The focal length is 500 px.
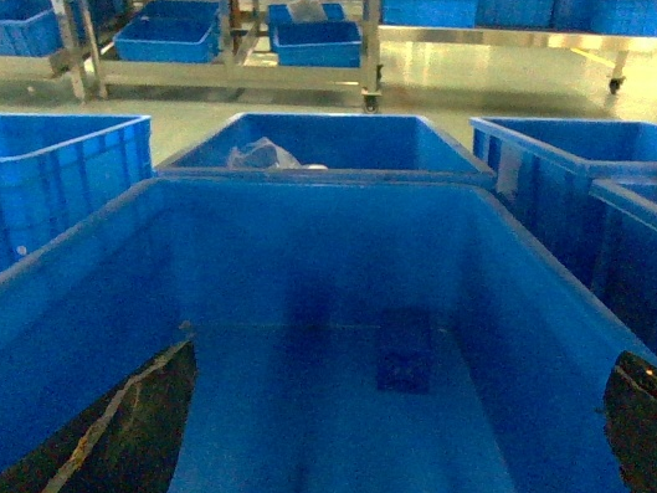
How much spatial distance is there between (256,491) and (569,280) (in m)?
0.249

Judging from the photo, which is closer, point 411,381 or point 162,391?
point 162,391

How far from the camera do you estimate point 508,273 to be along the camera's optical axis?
35.6 cm

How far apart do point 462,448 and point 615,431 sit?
0.303 metres

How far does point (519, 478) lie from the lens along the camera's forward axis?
0.321 metres

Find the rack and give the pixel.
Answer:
(230, 71)

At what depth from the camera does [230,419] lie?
1.339 ft

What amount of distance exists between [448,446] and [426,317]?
0.144 meters

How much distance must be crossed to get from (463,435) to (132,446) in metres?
0.349

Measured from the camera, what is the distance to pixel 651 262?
1.302 feet

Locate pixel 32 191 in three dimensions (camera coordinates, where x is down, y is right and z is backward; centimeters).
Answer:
(-6.2, -33.8, -59.7)

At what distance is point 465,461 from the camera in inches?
14.08

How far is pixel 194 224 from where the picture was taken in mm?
497

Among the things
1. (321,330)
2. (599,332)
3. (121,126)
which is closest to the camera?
(599,332)

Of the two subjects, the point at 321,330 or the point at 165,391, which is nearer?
the point at 165,391

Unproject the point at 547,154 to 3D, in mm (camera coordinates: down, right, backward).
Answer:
(-109, 258, -579)

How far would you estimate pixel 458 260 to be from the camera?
47.8 centimetres

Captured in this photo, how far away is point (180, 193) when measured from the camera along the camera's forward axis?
488 millimetres
